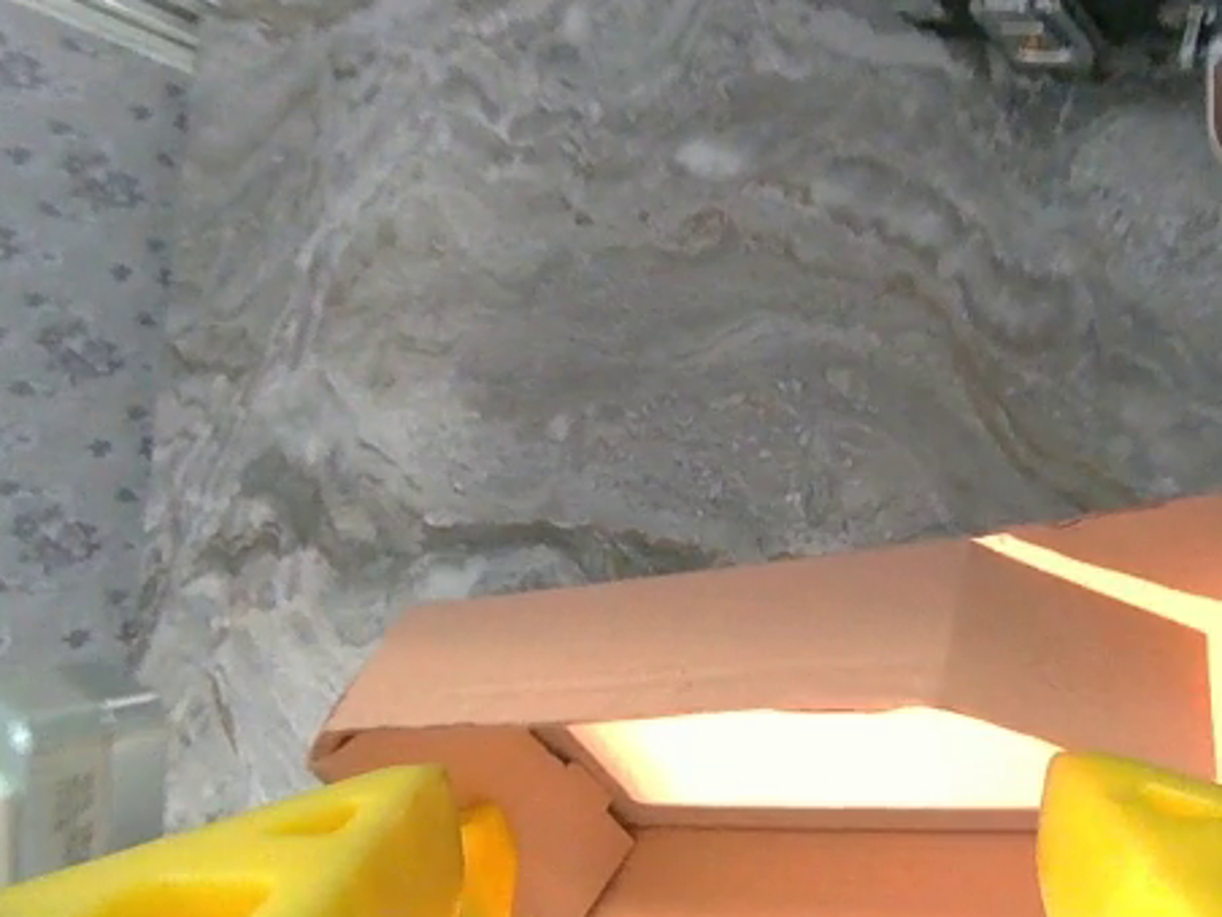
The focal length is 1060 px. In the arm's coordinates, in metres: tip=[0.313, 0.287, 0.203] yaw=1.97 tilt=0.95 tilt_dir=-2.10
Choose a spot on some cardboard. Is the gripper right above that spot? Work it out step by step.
Cardboard: pixel (1147, 634)
Going straight down, the gripper lands at: (1183, 750)
Error right in the picture ≈ -0.004 m
Error up in the picture ≈ 0.020 m
Picture right, in the arm's axes = (cos(yaw), sin(yaw)) = (cos(1.97), sin(1.97)) = (-0.389, 0.921)
Picture up, in the arm's axes = (-sin(yaw), cos(yaw)) = (-0.921, -0.389)
Move = error right × picture right + error up × picture up = -0.004 × (-0.389, 0.921) + 0.020 × (-0.921, -0.389) = (-0.017, -0.011) m
New position = tip + move = (0.313, 0.287) + (-0.017, -0.011) = (0.296, 0.276) m
Distance to move = √((-0.017)² + (-0.011)²) = 0.02025 m
Lined up (within 0.02 m)? 0.02025 ≥ 0.02, so no
